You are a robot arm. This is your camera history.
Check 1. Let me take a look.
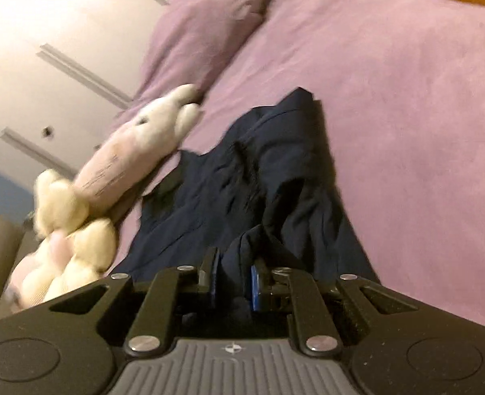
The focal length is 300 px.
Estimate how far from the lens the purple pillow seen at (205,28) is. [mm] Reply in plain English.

Around 714 millimetres.

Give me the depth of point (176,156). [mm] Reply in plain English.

Maybe 736 millimetres.

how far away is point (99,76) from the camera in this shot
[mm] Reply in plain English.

It's about 1891 millimetres away.

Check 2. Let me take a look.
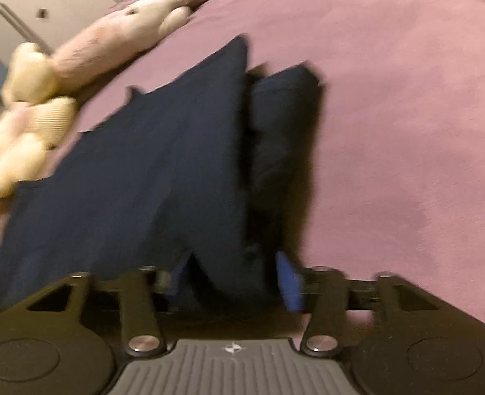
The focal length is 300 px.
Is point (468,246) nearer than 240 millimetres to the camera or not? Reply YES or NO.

YES

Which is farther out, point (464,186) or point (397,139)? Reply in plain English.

I think point (397,139).

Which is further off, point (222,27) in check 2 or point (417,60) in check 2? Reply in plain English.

Point (222,27) in check 2 is further away.

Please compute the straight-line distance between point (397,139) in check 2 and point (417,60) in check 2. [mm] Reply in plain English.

Around 99 millimetres.

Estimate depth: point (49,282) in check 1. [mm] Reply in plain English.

Somewhere near 845 millimetres.

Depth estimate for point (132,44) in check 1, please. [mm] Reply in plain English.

1821 millimetres or so.

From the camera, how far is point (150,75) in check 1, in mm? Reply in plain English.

Depth: 836 millimetres.

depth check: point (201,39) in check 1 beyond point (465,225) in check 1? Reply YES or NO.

YES

